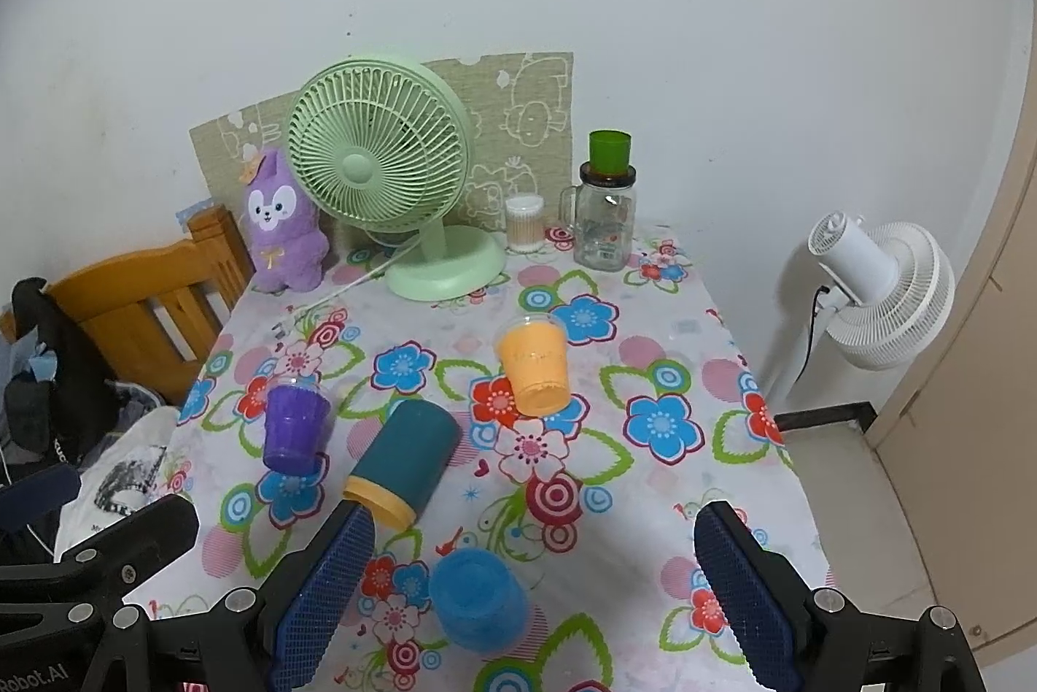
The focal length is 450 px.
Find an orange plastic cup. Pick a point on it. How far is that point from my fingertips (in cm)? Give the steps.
Where the fingertips would meet: pixel (537, 509), depth ≈ 12.9 cm
Orange plastic cup: pixel (530, 348), depth ≈ 42.5 cm
Ahead = object depth - fingertip depth = 42.5 - 12.9 = 29.6 cm
Right of the fingertips ≈ -0.4 cm
Down from the fingertips ≈ -7.1 cm
Total distance = sqrt(ahead^2 + right^2 + down^2) = sqrt(29.6^2 + (-0.4)^2 + (-7.1)^2) = 30.4 cm
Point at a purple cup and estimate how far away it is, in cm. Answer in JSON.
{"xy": [295, 407], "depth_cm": 39.0}
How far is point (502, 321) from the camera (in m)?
0.547
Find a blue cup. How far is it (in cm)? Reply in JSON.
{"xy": [478, 598], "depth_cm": 25.5}
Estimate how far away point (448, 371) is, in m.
0.496
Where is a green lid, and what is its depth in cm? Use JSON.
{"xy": [607, 144], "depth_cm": 48.5}
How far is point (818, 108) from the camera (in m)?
0.540
